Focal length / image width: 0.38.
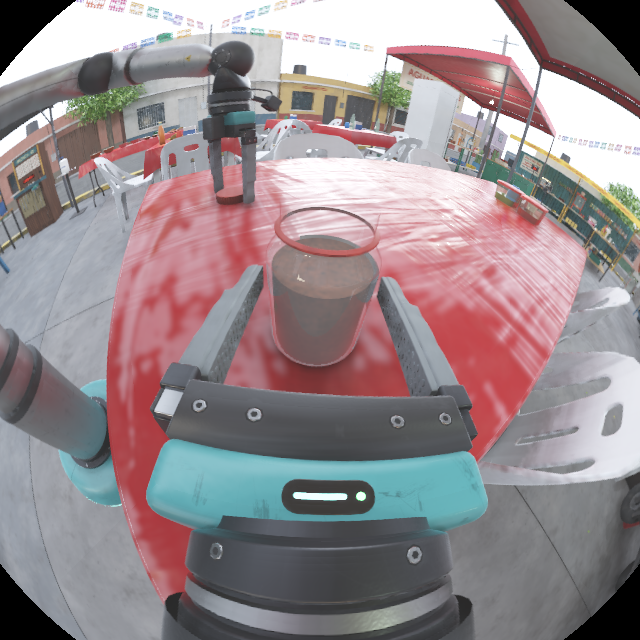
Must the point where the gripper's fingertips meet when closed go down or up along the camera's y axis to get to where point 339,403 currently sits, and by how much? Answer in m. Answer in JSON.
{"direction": "down", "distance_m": 0.049}

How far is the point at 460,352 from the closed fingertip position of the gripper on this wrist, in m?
0.140

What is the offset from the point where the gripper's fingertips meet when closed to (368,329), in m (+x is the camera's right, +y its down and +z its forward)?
(0.039, 0.035, 0.034)

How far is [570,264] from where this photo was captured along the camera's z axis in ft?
1.453

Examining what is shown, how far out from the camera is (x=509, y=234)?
0.440m

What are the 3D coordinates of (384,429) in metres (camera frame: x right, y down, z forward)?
(0.016, 0.028, 0.056)

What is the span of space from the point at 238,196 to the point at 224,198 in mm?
23

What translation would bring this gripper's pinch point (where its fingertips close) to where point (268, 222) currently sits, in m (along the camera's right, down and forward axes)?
(-0.072, -0.107, 0.144)

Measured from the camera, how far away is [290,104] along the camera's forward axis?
9.635 m

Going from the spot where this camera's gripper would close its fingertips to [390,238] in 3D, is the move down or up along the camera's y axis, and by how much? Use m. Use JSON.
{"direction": "up", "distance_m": 0.085}

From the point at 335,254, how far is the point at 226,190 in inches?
14.29

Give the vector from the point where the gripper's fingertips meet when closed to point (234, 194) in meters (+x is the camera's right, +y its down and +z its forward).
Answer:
(-0.142, -0.180, 0.180)

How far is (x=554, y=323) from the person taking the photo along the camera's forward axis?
0.786 feet

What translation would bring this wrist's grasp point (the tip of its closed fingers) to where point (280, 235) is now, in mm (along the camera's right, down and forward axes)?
(-21, -14, -53)

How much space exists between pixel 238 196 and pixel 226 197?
0.065 feet

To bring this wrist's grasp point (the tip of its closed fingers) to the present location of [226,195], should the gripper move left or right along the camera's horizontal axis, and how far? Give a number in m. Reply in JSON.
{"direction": "left", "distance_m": 0.155}

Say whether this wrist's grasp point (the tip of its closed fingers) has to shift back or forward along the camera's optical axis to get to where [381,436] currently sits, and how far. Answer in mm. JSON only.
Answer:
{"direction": "back", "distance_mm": 112}

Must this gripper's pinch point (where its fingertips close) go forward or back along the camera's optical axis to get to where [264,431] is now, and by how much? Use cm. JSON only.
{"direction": "back", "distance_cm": 11.4}

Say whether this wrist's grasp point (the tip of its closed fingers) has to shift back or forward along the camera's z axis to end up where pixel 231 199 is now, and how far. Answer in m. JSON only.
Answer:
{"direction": "forward", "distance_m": 0.176}

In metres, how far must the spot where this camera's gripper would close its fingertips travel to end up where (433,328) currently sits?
0.117
